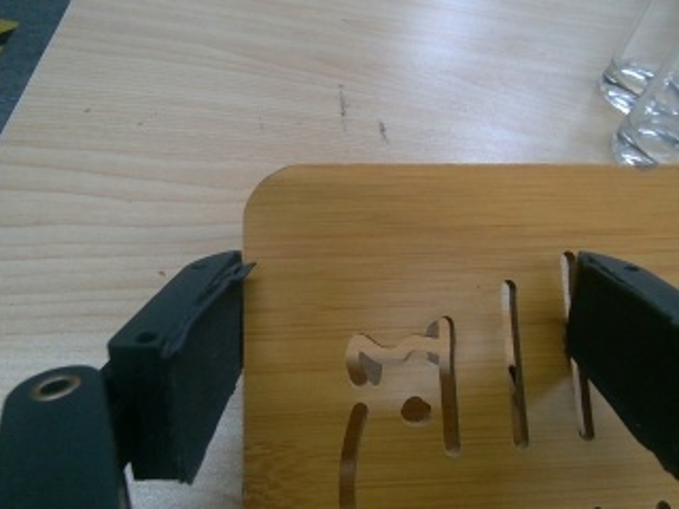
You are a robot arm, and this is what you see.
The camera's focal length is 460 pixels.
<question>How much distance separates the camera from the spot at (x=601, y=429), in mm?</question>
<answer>It's about 88 mm away.</answer>
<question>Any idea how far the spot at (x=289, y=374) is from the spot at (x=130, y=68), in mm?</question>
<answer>~217 mm</answer>
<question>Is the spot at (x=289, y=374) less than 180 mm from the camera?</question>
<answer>yep</answer>
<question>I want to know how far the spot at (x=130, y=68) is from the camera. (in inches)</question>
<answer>It's about 9.4 in away.</answer>
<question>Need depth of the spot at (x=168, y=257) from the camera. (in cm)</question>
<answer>That's 17.2 cm.</answer>
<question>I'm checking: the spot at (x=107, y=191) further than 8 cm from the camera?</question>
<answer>yep</answer>
